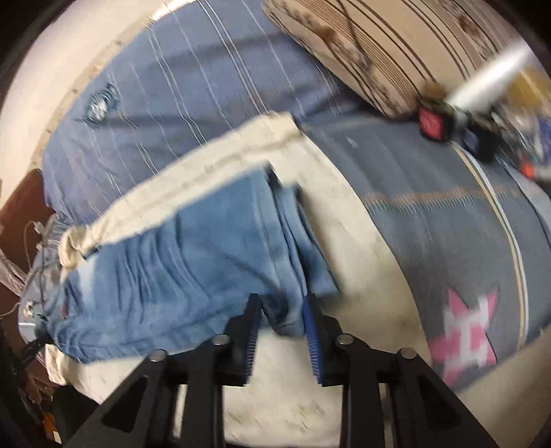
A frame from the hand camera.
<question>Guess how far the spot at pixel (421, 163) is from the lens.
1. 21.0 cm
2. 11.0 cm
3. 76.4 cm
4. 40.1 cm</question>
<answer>1</answer>
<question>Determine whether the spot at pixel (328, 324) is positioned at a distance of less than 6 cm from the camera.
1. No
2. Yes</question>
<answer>1</answer>
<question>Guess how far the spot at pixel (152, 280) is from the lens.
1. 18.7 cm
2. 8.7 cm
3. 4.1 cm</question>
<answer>1</answer>
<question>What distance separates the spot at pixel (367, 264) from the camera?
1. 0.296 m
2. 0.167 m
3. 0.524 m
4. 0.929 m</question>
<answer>2</answer>
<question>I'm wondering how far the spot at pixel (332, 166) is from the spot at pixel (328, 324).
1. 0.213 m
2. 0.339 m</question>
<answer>1</answer>
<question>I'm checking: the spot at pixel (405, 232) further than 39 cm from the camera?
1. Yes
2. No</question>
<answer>2</answer>
